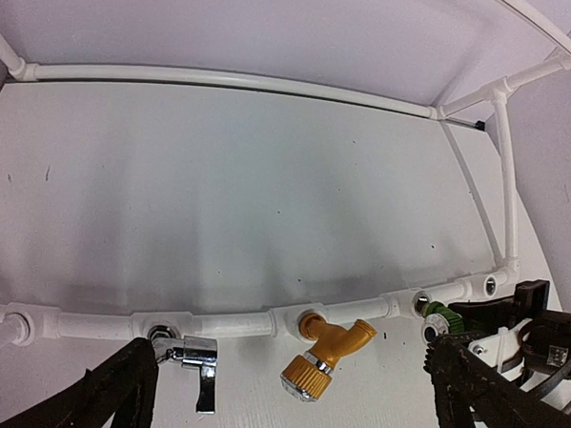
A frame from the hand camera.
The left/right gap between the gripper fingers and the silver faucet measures 86 millimetres to the left.
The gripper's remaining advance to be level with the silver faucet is 95 millimetres.
